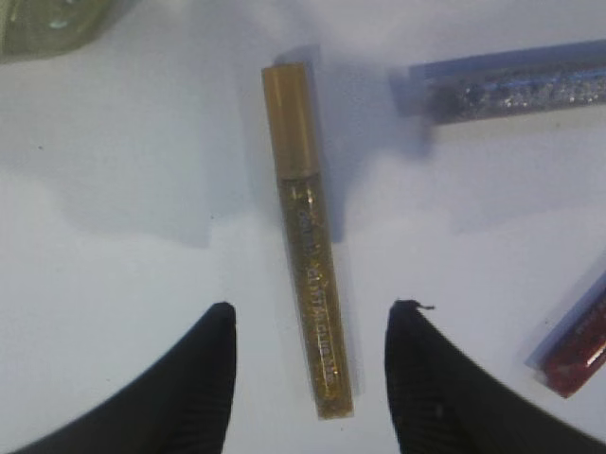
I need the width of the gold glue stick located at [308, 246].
About 1.4 centimeters, judging by the image.
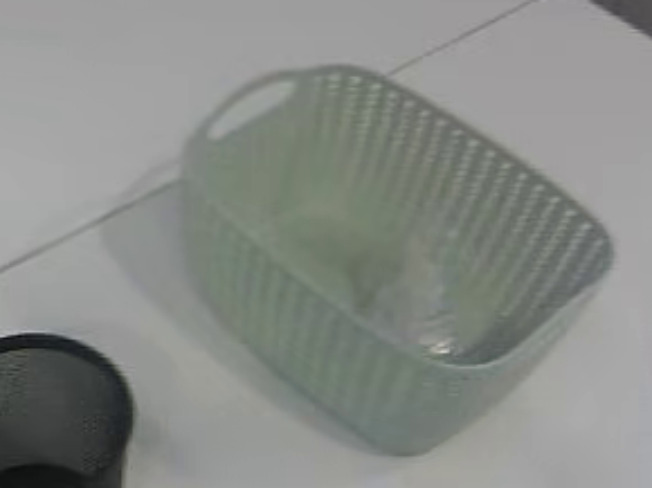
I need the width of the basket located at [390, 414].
About 17.8 centimeters, judging by the image.
